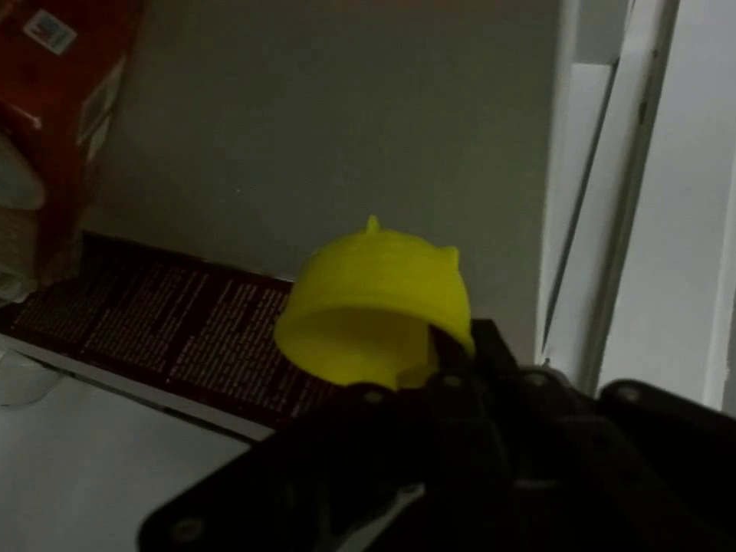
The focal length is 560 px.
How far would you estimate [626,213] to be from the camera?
348mm

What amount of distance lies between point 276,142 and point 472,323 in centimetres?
9.6

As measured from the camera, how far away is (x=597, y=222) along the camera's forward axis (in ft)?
1.178

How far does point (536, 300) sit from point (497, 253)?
0.036 m

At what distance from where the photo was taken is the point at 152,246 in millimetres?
339

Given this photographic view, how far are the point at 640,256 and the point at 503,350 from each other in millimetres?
218

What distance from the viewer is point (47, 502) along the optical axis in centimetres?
37.0

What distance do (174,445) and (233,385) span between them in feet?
0.401

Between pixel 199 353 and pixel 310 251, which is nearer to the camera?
pixel 310 251

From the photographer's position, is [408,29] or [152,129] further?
[152,129]

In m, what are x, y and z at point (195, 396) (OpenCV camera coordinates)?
(-0.088, 0.062, 0.286)

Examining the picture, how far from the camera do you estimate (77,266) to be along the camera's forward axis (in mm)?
301

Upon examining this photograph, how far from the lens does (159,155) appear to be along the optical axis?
24.0 centimetres

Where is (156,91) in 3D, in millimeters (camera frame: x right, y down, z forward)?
(-76, -66, 201)

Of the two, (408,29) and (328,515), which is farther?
(408,29)

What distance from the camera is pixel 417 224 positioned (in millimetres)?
214

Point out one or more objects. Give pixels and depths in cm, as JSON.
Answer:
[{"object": "yellow bowl", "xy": [376, 264], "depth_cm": 14.5}]

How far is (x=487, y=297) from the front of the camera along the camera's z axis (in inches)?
9.66
